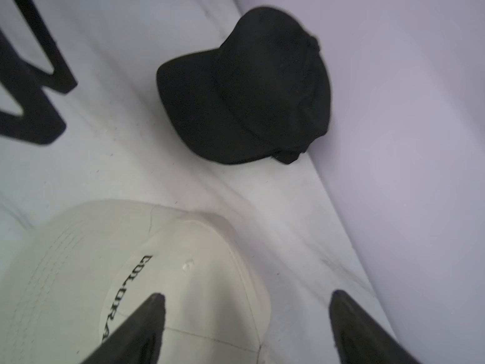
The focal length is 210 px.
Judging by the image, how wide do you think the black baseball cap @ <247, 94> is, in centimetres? ~20.7 cm
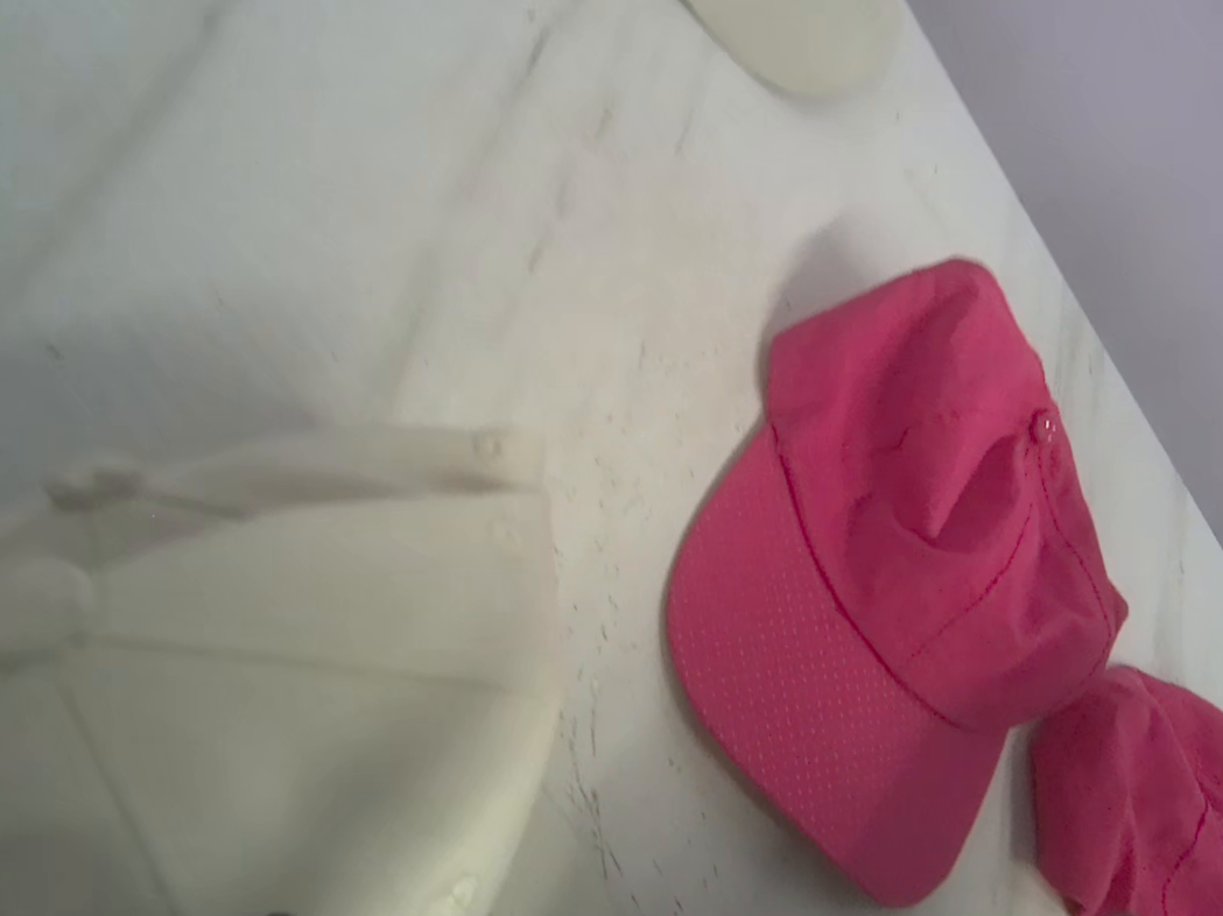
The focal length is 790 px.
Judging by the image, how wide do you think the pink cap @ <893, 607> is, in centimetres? ~17.2 cm
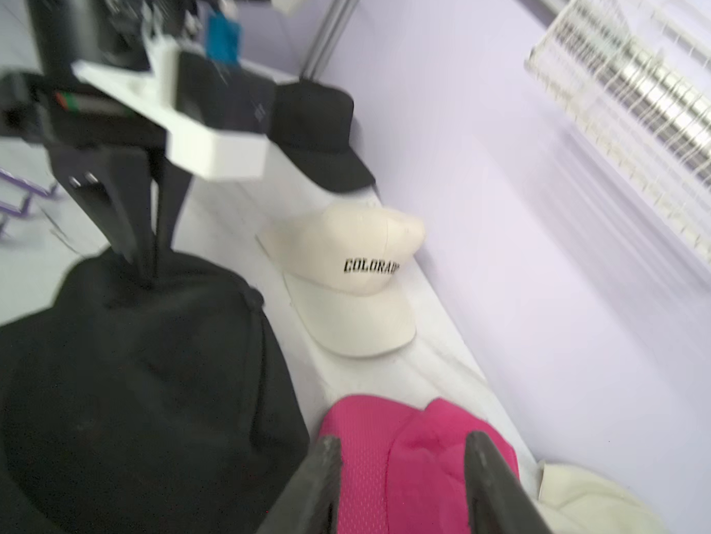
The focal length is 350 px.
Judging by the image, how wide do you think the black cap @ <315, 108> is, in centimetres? ~12.9 cm
